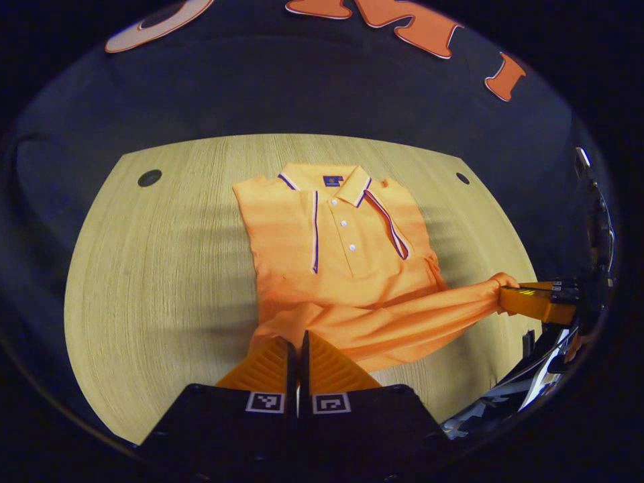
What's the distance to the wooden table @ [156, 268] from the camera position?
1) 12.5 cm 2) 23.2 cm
2)
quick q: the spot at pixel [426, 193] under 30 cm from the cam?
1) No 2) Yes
1)
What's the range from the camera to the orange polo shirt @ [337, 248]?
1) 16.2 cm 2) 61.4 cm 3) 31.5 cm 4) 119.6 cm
3)
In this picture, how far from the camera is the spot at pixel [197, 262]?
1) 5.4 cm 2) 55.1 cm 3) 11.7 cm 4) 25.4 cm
4)
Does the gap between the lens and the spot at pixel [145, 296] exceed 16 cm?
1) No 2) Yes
2)
